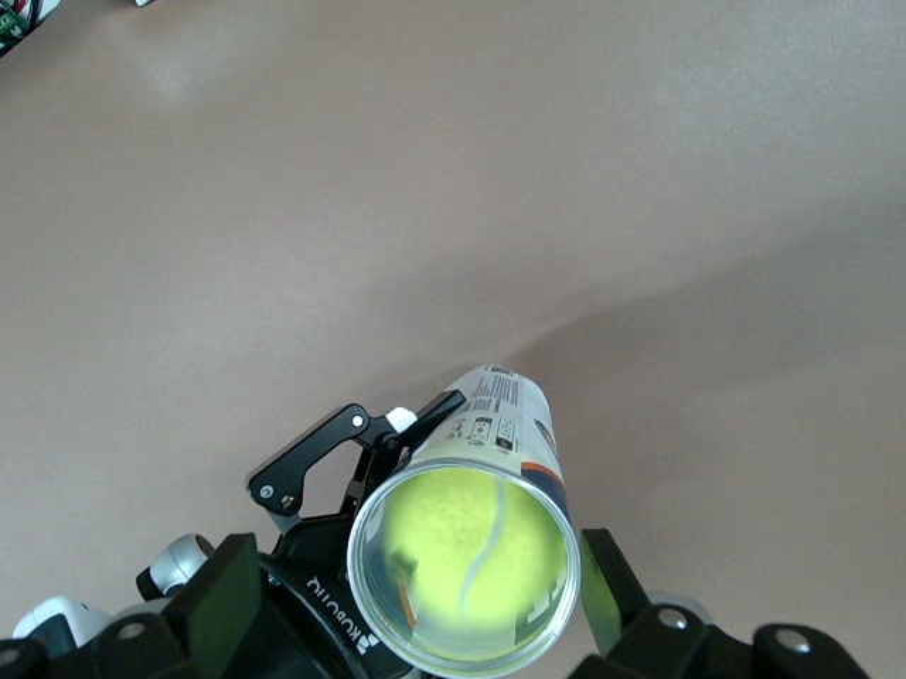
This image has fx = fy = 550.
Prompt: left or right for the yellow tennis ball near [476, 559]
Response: Right, that's it.

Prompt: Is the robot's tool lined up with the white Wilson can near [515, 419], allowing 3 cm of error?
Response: No

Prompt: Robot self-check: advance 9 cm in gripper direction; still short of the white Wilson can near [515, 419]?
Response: No

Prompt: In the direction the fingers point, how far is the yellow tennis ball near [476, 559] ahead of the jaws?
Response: Still 1.1 cm.

